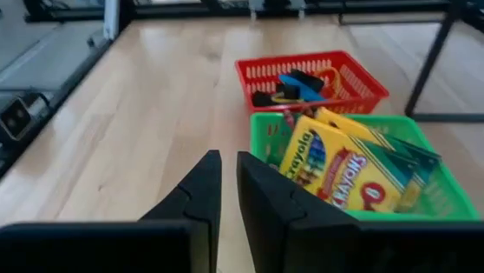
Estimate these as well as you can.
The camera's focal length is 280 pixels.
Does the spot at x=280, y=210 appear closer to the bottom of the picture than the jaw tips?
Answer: yes
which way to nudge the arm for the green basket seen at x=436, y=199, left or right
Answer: right
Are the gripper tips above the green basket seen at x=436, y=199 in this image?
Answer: yes
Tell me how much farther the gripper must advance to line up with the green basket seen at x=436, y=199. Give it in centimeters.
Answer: 8.3
